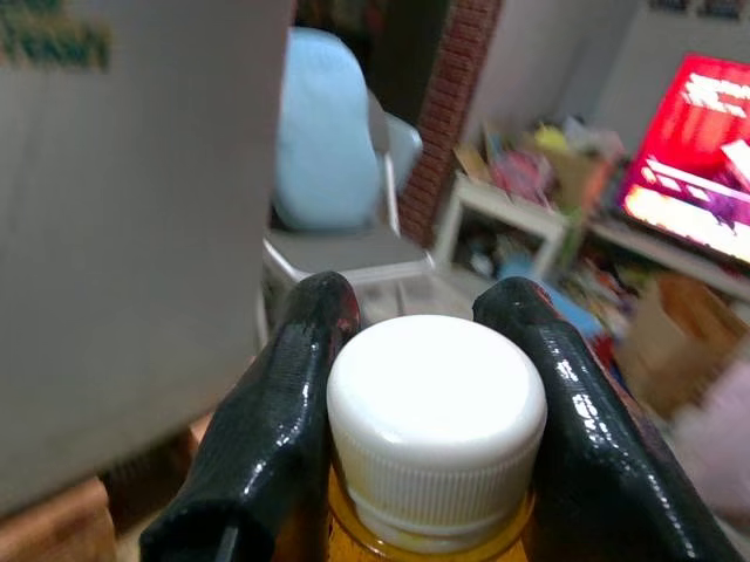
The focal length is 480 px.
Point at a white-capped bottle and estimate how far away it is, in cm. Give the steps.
Position in the image: (436, 422)
Edge pixels: (332, 434), (541, 434)
Span in the image = 541 - 332 = 209 px
Real span ~ 2.6 cm
Distance = focal length * real span / span in the image = 480 * 2.6 / 209 = 6.0 cm
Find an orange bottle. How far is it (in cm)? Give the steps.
Position in the image: (436, 492)
Edge pixels: (332, 437), (539, 442)
Span in the image = sqrt((539 - 332)**2 + (442 - 437)**2) = 207 px
Real span ~ 2.6 cm
Distance = focal length * real span / span in the image = 480 * 2.6 / 207 = 6.0 cm
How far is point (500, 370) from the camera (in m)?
0.06
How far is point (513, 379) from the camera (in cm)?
6.3
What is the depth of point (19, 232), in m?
0.49
